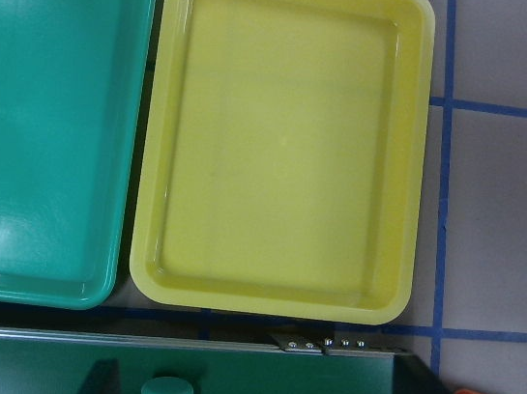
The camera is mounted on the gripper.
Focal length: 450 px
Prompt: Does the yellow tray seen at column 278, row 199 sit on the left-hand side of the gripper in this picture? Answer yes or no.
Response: no

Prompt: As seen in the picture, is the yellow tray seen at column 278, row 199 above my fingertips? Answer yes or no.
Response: yes

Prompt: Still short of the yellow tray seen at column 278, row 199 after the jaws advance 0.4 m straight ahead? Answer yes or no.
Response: no

